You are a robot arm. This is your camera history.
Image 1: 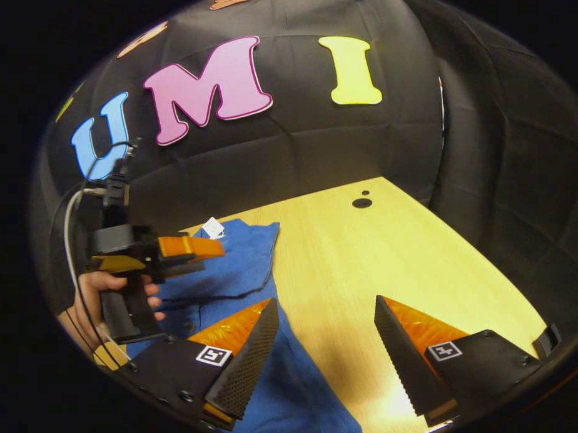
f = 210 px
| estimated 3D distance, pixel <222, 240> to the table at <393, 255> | 0.425 m |
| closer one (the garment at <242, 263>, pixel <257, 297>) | pixel <257, 297> |
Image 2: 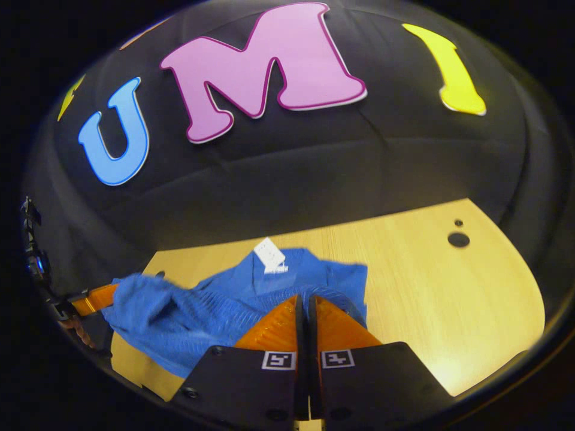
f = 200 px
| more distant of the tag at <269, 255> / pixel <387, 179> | the tag at <269, 255> |
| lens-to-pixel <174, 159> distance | 0.377 m |
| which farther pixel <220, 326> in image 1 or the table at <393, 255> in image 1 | the table at <393, 255> in image 1 |
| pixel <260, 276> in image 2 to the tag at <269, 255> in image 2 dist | 0.063 m |
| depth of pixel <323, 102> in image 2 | 0.277 m |
